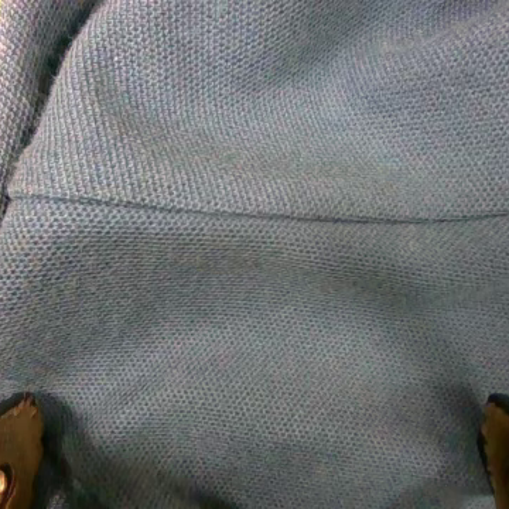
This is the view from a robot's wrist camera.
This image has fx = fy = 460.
(1) how much left or right till im lined up with the pale blue garment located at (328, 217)
Use a full sentence.
Solution: The arm's lateral step to align the jaws with the pale blue garment is 1.4 centimeters to the right.
(2) What distance separates the pale blue garment from the camera? Use a full sentence.
Solution: The distance between the lens and the pale blue garment is 9.6 centimeters.
